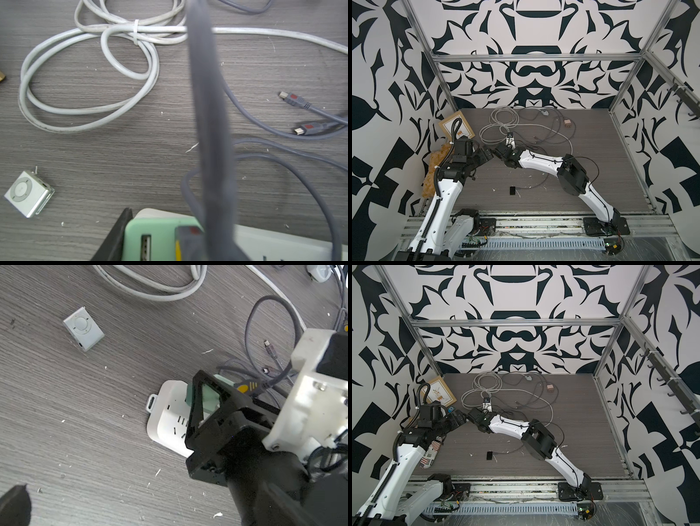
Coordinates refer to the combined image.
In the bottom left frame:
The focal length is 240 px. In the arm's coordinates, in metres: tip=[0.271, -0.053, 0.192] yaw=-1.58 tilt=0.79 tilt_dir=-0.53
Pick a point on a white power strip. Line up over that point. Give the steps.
White power strip: pixel (164, 423)
Spot straight below the gripper: (64, 448)
Offset right in the picture ≈ 0.104 m
Offset up in the picture ≈ 0.024 m
Picture right, in the arm's axes = (cos(yaw), sin(yaw)) = (cos(-1.58), sin(-1.58)) = (-0.009, -1.000)
Picture up, in the arm's axes = (-sin(yaw), cos(yaw)) = (1.000, -0.009)
Move = offset right × picture right + offset up × picture up = 0.104 × (-0.009, -1.000) + 0.024 × (1.000, -0.009) = (0.023, -0.104) m
New position = tip + move = (0.271, -0.053) + (0.023, -0.104) = (0.294, -0.157) m
Length of the move = √(0.023² + (-0.104)²) = 0.107 m
Lined up before moving (within 0.02 m)? 0.107 ≥ 0.02, so no
